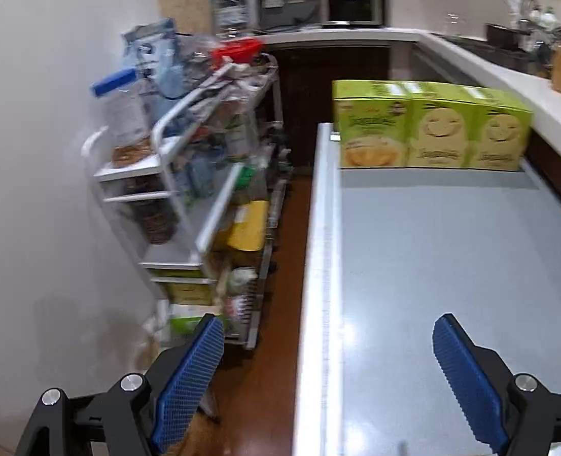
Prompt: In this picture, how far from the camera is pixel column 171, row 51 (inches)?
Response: 19.8 inches

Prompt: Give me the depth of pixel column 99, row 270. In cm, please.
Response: 57.5 centimeters

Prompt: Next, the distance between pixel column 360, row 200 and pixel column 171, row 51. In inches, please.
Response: 17.8 inches

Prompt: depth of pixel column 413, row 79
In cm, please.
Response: 120.0 centimeters

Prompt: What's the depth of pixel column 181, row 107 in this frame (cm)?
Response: 53.2 centimeters

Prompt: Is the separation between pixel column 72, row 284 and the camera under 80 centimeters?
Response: Yes

